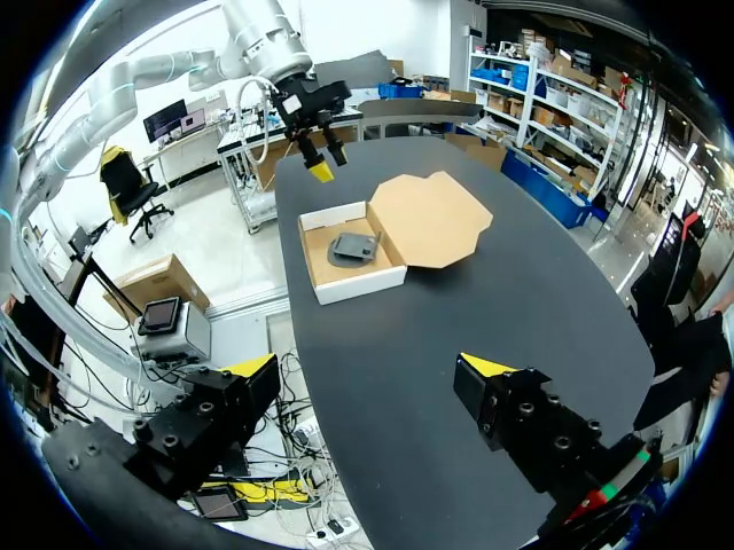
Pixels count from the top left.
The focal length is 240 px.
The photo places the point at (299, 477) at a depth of sixty-eight centimetres.
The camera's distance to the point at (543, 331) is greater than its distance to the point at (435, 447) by nine centimetres.
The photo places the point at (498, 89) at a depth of two hundred thirty-two centimetres.
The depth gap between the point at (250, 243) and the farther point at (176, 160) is seventy-six centimetres.
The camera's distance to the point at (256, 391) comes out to eight centimetres.
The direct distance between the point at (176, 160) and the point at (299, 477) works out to three hundred ninety-seven centimetres.
